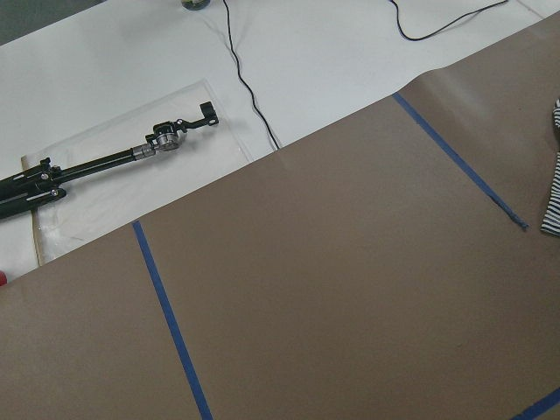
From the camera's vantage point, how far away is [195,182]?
680mm

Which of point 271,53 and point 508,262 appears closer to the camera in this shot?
point 508,262

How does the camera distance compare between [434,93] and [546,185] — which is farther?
[434,93]

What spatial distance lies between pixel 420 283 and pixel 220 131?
0.440 metres

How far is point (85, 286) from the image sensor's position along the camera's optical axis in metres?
0.502

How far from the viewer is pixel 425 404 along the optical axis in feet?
1.299

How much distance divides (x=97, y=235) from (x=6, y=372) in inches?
9.46

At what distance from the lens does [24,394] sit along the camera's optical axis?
448mm

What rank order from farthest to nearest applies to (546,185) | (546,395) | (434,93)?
(434,93) → (546,185) → (546,395)

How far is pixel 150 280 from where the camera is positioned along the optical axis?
1.625 ft

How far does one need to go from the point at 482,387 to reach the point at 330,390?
148mm

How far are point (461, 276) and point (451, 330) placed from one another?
6.2 cm

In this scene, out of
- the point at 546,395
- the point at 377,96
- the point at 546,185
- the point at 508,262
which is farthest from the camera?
the point at 377,96

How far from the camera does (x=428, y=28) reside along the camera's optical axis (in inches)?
31.19

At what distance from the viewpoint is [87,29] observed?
916 millimetres

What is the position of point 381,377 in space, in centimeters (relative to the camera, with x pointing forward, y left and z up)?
(41.3, -10.2, -16.8)

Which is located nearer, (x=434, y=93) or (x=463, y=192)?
(x=463, y=192)

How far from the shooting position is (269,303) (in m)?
0.464

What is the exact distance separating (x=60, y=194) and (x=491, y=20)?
0.854m

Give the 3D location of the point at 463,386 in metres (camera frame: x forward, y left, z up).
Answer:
(0.399, -0.180, -0.171)

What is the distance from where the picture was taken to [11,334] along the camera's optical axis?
0.483 metres

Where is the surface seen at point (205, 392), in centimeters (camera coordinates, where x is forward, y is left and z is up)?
(42.7, 7.9, -18.9)

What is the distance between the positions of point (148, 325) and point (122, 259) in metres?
0.096
